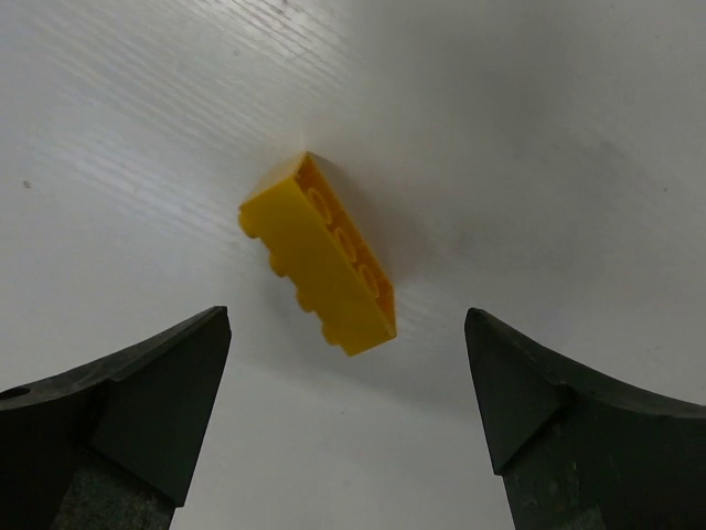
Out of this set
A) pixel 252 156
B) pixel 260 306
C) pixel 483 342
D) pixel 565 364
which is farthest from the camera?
pixel 260 306

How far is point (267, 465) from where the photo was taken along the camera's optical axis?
224mm

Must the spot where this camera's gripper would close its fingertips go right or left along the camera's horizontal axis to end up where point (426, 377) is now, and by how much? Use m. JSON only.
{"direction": "right", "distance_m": 0.034}

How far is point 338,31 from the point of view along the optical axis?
131mm

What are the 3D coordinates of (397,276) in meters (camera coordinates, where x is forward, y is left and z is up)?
(0.170, -0.014, -0.006)

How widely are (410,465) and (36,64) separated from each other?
22.8cm

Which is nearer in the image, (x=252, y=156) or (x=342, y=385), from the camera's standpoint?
(x=252, y=156)

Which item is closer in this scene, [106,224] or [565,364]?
[565,364]

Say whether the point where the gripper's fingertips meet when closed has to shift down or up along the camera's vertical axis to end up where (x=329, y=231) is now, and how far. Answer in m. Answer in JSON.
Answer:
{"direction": "up", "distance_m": 0.028}

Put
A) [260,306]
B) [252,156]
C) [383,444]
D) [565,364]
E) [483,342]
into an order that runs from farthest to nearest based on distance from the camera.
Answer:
[383,444] → [260,306] → [252,156] → [483,342] → [565,364]

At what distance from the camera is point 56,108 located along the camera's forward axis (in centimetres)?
14.2

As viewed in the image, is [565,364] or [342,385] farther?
[342,385]

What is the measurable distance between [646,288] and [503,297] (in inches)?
2.24

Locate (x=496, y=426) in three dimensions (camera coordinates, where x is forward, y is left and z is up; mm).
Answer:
(112, -35, -43)

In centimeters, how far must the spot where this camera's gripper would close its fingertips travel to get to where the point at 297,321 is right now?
3.9

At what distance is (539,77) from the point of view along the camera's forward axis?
136 millimetres

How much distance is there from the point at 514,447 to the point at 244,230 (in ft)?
0.306

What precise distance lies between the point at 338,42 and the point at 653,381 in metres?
0.194

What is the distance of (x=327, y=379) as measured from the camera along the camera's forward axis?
19.6 cm

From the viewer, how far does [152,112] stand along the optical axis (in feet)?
0.468

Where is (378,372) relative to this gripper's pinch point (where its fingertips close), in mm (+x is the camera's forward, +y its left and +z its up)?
(44, -13, -30)

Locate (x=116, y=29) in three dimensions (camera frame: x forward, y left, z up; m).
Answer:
(0.131, 0.076, 0.071)

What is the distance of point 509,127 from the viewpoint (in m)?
0.143

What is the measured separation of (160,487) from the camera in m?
0.099

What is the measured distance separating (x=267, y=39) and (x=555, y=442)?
0.132 metres

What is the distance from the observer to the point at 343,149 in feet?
0.484
